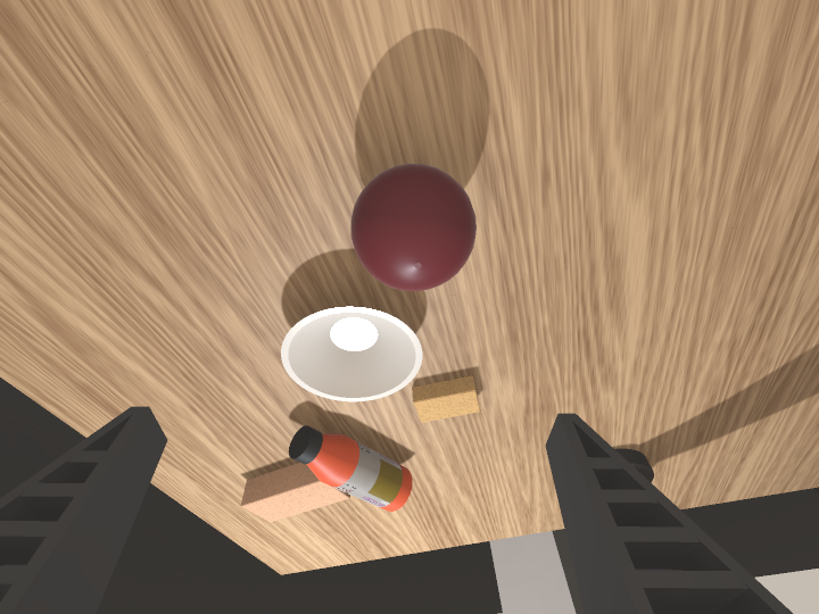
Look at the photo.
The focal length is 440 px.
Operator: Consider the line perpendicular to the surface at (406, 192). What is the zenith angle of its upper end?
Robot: 63°
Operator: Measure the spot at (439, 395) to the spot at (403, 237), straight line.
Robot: 19.4 cm
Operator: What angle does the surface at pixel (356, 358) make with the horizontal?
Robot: 40°
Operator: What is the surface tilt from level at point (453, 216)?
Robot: 51°
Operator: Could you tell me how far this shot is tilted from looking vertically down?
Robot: 41°
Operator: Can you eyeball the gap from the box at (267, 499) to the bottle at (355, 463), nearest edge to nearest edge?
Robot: 0.5 cm
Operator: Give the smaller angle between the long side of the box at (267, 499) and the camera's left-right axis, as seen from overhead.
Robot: 27°
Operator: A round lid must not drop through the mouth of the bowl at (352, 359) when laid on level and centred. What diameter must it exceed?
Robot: 8.9 cm
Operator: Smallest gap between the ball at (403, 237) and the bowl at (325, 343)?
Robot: 3.3 cm
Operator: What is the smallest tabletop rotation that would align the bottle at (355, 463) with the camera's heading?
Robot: 37°
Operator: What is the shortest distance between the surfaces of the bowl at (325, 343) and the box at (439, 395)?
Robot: 3.5 cm
